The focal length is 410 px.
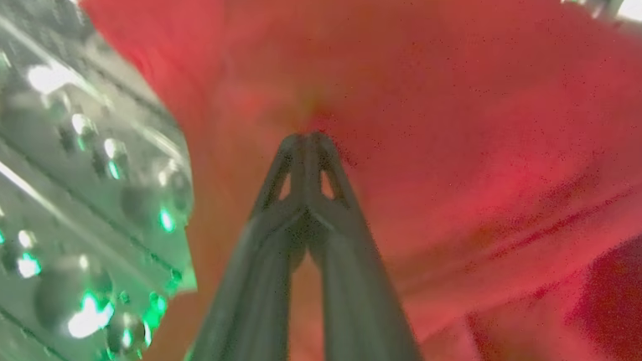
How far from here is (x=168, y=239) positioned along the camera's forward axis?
0.16m

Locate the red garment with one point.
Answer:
[436,82]

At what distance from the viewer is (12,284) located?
0.14 meters

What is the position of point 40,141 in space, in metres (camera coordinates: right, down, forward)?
(-0.108, -0.015, 0.155)

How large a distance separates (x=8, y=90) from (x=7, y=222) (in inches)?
2.02

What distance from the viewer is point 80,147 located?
0.16 meters

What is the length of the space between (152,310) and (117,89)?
3.49 inches

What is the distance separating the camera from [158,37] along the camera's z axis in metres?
0.15

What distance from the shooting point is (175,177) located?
0.17 metres

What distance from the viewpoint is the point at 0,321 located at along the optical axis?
0.14 metres

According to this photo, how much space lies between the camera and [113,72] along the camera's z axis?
0.17 meters

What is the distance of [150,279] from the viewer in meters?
0.16

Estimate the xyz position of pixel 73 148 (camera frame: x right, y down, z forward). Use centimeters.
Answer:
(-9.7, -1.2, 15.9)
